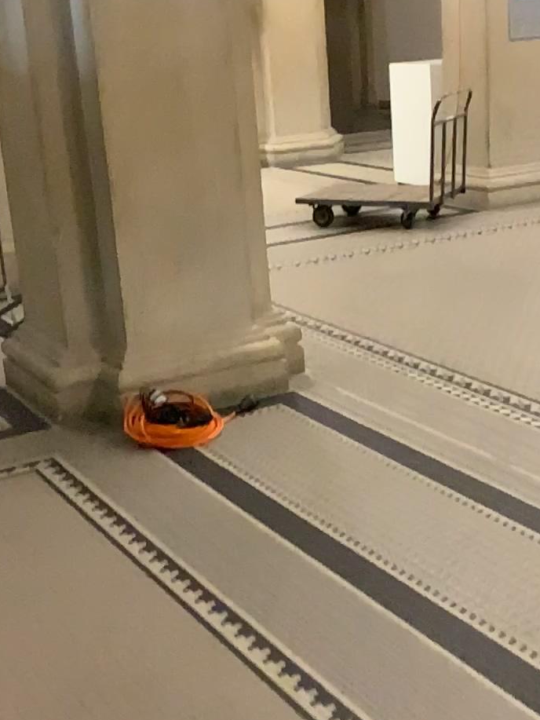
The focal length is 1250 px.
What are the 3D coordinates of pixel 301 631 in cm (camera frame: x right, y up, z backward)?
(8, -68, -316)

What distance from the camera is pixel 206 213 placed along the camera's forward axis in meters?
4.96

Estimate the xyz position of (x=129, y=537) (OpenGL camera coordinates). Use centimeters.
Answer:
(-42, -53, -383)

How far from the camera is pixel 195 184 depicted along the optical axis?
490 centimetres

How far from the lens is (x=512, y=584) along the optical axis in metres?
3.32

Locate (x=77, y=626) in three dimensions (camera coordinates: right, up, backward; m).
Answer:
(-0.49, -0.69, -3.30)

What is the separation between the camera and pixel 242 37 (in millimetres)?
4866

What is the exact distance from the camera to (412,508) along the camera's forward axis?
3.90 metres

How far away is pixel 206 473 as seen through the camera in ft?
14.3

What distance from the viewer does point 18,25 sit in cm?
469

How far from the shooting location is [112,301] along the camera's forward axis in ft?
15.8

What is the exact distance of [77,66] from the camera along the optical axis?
4.65 metres
